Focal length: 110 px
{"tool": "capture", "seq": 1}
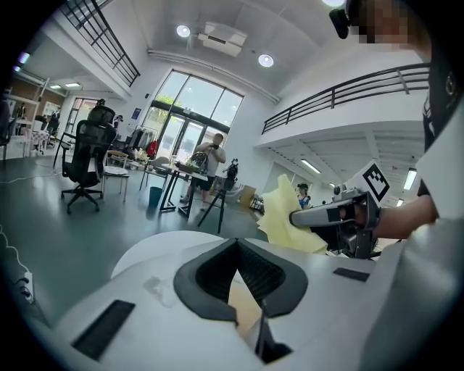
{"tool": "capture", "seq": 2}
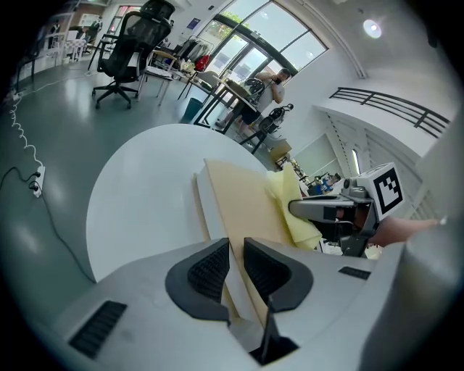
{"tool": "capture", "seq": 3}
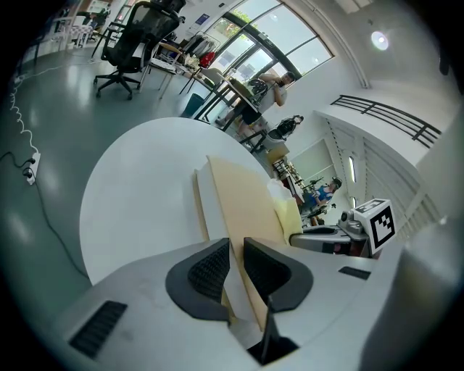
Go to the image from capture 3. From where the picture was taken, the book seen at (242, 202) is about 0.15 m away.
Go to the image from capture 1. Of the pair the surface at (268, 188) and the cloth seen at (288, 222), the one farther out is the surface at (268, 188).
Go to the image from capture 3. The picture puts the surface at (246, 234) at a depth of 0.12 m.
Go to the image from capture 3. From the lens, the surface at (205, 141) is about 0.25 m away.
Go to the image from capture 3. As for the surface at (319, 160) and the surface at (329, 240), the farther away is the surface at (319, 160).
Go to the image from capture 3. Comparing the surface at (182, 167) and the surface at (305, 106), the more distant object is the surface at (305, 106).
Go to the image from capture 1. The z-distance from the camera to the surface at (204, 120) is 4.01 m.
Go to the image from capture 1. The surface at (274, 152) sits 4.77 m from the camera.
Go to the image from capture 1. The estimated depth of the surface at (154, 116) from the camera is 3.45 m.
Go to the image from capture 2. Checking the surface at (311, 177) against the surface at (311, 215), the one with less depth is the surface at (311, 215).
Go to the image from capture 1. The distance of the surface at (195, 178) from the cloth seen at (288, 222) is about 1.81 m.
